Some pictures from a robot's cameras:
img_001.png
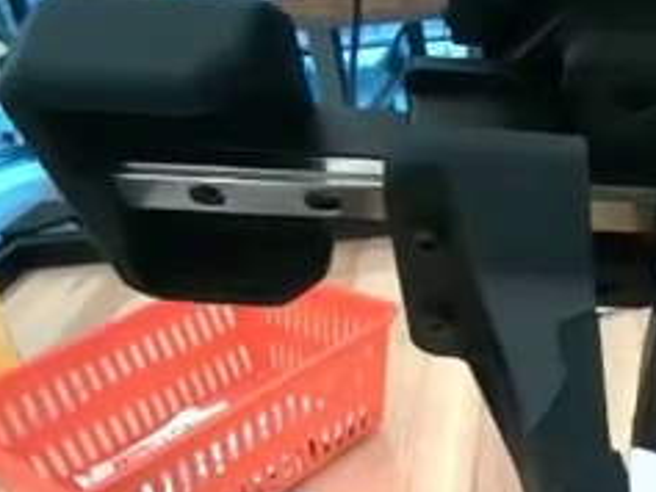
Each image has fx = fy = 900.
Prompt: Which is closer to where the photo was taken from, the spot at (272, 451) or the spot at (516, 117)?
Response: Going with the spot at (516, 117).

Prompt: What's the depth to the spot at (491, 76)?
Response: Its depth is about 0.143 meters.

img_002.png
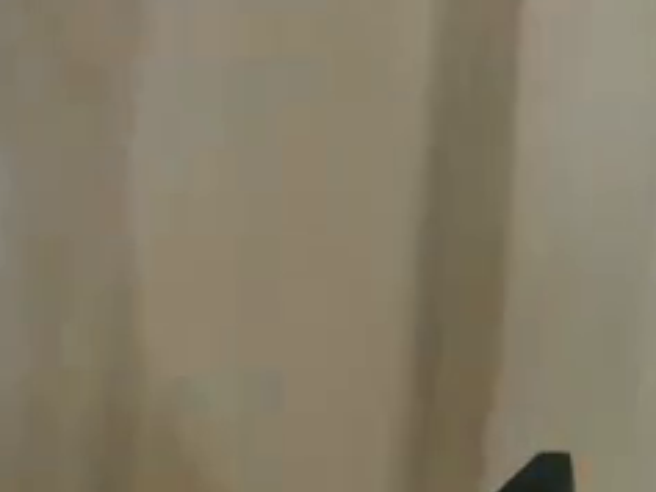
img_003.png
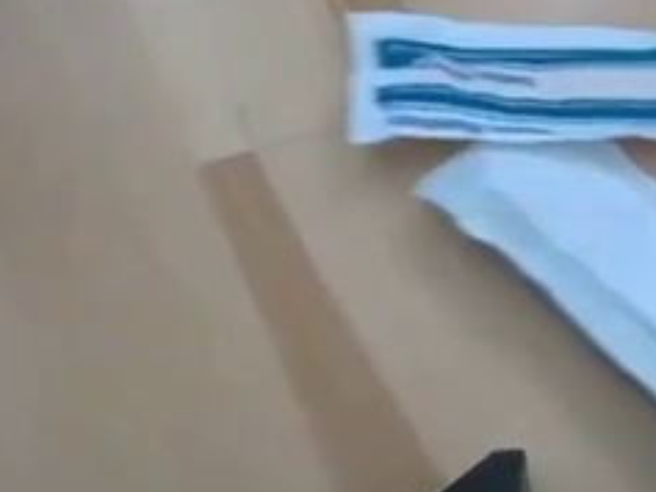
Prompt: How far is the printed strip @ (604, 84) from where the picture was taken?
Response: Somewhere near 0.151 meters.

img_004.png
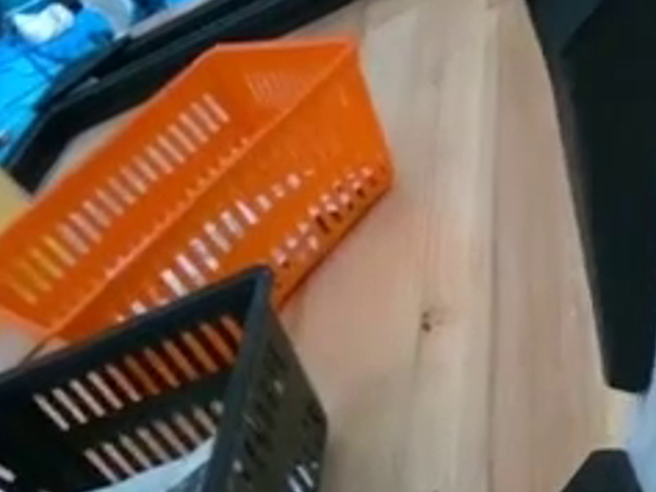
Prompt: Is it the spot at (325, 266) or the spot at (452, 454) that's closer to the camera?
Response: The spot at (452, 454), I think.

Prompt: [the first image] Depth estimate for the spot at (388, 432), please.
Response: Close to 0.406 meters.

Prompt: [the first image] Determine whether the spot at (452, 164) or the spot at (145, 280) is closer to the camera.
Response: That's the spot at (452, 164).

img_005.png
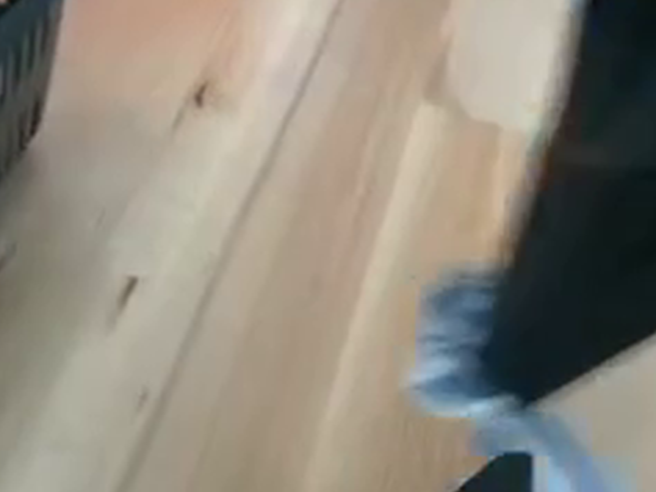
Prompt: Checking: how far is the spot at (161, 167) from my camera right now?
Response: It's about 0.252 meters away.

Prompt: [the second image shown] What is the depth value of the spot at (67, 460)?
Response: Depth: 0.147 meters.

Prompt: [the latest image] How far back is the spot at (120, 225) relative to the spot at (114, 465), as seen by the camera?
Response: by 0.046 meters

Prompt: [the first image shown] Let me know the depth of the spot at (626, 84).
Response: The depth is 0.132 meters.

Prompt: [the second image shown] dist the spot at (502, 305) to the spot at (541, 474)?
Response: Somewhere around 0.066 meters.

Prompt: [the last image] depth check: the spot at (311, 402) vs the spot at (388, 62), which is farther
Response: The spot at (388, 62) is farther.

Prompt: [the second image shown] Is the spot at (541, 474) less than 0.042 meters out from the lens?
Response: no

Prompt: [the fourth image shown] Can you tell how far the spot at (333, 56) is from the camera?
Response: Roughly 0.361 meters.

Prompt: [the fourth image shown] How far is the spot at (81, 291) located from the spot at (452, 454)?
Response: It's about 0.213 meters.

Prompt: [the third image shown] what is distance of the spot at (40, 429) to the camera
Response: It's about 0.121 meters away.

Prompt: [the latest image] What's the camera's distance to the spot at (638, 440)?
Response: Roughly 0.206 meters.

